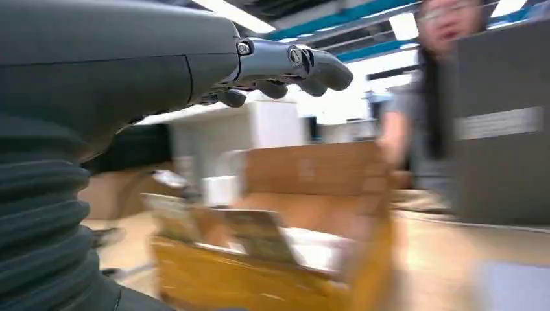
- Which is further into the scene, the surface at (163,279) or the surface at (209,251)?
- the surface at (163,279)
- how far away is the surface at (189,243) from the camera in this shot
- 26 centimetres
- Find out if the surface at (224,258) is farther than 40 centimetres from the camera
Write 1 for yes and 0 for no.
- 0
- what depth is the surface at (162,225) at
- 27 centimetres
- What's the z-distance of the surface at (183,235) from the camera?
- 26 centimetres
- How far do you reckon the surface at (209,251) is from the surface at (189,243)?
- 3 centimetres
